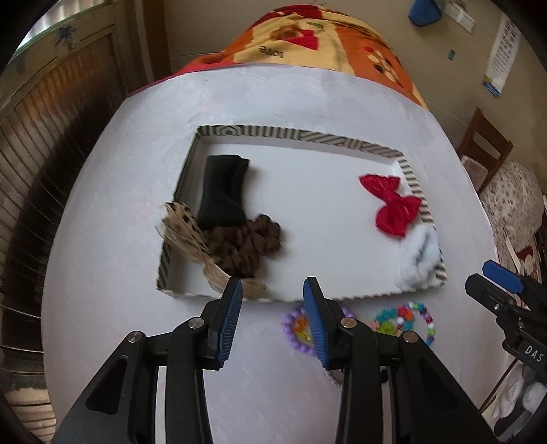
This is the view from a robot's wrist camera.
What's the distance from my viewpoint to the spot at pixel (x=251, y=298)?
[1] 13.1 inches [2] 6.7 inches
2
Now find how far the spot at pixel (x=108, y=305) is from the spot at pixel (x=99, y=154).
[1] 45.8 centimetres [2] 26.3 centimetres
2
